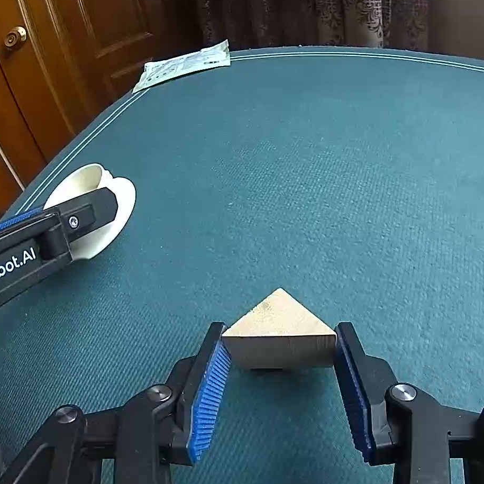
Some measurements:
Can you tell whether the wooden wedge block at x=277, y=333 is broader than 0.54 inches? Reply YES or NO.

YES

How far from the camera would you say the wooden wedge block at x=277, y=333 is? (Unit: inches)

~3.9 inches

